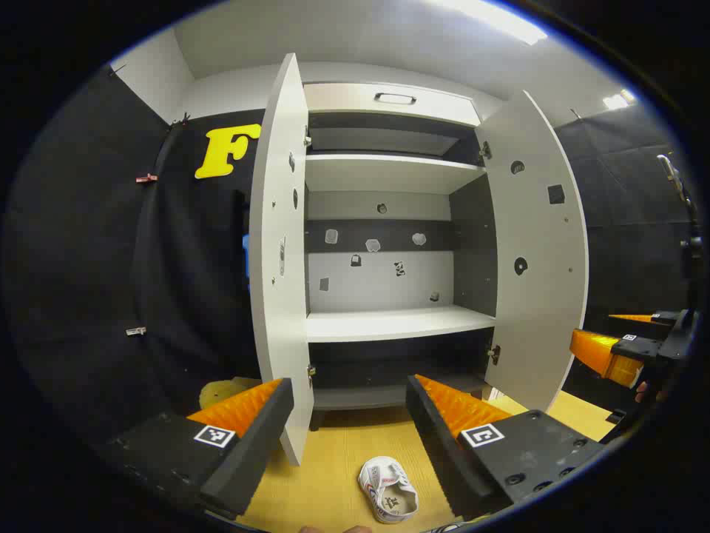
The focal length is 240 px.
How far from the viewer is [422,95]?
1.675ft

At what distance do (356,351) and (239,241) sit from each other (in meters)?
0.610

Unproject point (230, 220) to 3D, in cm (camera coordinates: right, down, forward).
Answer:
(-47.4, -20.2, 79.9)

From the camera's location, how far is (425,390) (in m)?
0.121

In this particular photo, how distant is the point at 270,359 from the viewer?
0.721 ft

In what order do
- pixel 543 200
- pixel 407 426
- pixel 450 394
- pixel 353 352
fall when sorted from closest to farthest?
1. pixel 450 394
2. pixel 543 200
3. pixel 407 426
4. pixel 353 352

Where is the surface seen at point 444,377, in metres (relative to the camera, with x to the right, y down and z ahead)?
(0.244, 0.338, 0.539)

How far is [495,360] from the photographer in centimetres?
47.2

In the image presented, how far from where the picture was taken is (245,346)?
0.787m

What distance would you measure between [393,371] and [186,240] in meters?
0.929

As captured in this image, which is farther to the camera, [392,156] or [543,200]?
[392,156]

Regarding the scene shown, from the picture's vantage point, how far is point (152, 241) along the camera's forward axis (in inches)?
28.48

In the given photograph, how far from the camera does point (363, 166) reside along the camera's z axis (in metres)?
0.583

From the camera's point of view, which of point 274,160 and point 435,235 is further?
point 435,235

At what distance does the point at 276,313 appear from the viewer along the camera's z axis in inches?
10.25

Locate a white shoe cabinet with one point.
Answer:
[393,244]

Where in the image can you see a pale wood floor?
(326, 474)

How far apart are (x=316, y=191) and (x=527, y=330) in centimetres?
76.5

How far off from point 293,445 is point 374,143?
934 millimetres
